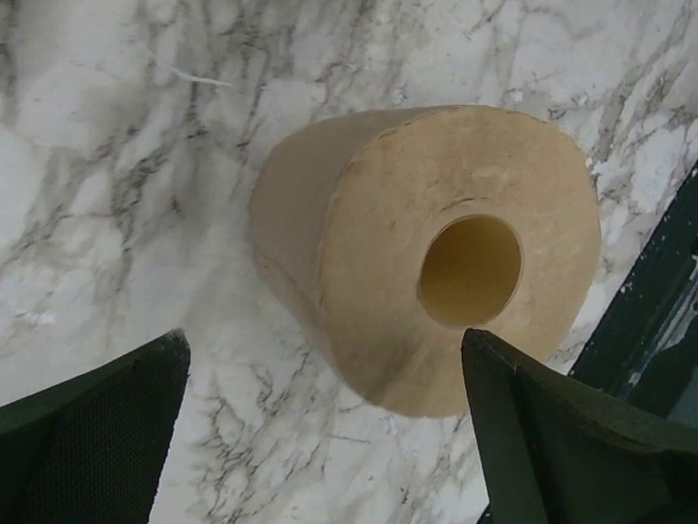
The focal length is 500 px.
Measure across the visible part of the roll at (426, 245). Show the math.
Real span ≈ 10.5 cm
Endpoints: (418, 109), (436, 415)
Span in pixels = √((436 − 418)² + (415 − 109)²) = 307 px
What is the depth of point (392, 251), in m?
0.15
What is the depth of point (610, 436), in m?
0.07
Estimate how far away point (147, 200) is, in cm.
22.3
